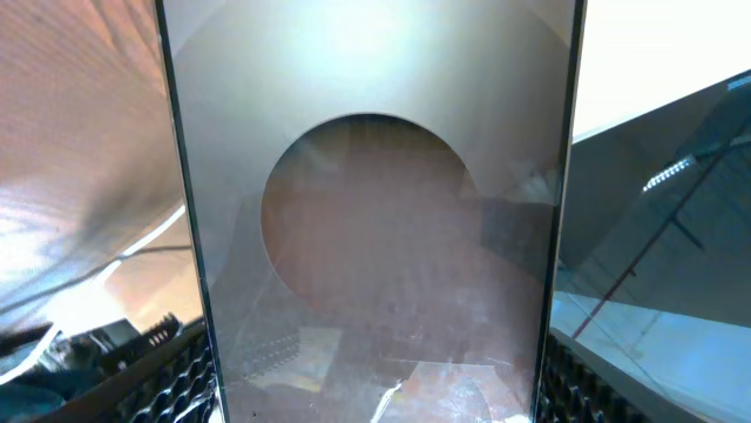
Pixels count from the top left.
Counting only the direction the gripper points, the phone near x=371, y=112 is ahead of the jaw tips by 0.3 inches.
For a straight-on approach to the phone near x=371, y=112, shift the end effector 0.0 inches to the left and 2.2 inches up.
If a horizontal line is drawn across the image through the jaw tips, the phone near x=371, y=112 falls above it.
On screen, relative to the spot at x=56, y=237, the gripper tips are lower.
